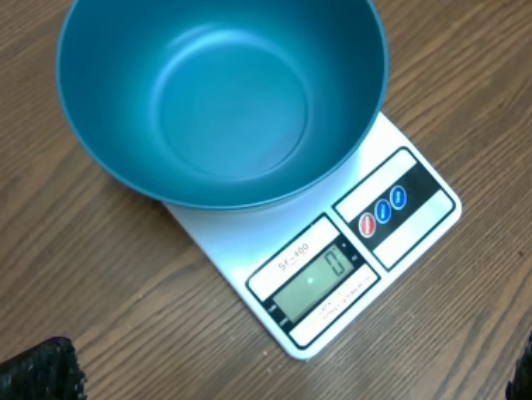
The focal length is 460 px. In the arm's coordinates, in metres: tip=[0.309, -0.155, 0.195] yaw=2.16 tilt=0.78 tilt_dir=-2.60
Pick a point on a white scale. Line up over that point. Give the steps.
White scale: pixel (310, 252)
Where the gripper would land: (286, 357)
Error right in the picture: about 0.013 m
Error up in the picture: about 0.063 m
Picture right, in the arm's axes = (cos(yaw), sin(yaw)) = (cos(2.16), sin(2.16)) = (-0.556, 0.831)
Picture up, in the arm's axes = (-sin(yaw), cos(yaw)) = (-0.831, -0.556)
Move = error right * picture right + error up * picture up = 0.013 * (-0.556, 0.831) + 0.063 * (-0.831, -0.556) = (-0.060, -0.024) m
Goal = tip + move = (0.309, -0.155) + (-0.060, -0.024) = (0.249, -0.179) m
Distance to move = sqrt((-0.060)^2 + (-0.024)^2) = 0.065 m
Already lined up (within 0.02 m)? 0.065 >= 0.02, so no
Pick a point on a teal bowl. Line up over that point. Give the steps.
Teal bowl: pixel (223, 55)
Where the gripper would land: (286, 357)
Error right in the picture: about -0.049 m
Error up in the picture: about 0.195 m
Picture right, in the arm's axes = (cos(yaw), sin(yaw)) = (cos(2.16), sin(2.16)) = (-0.556, 0.831)
Picture up, in the arm's axes = (-sin(yaw), cos(yaw)) = (-0.831, -0.556)
Move = error right * picture right + error up * picture up = -0.049 * (-0.556, 0.831) + 0.195 * (-0.831, -0.556) = (-0.135, -0.149) m
Goal = tip + move = (0.309, -0.155) + (-0.135, -0.149) = (0.174, -0.304) m
Distance to move = sqrt((-0.135)^2 + (-0.149)^2) = 0.201 m
Already lined up (within 0.02 m)? 0.201 >= 0.02, so no
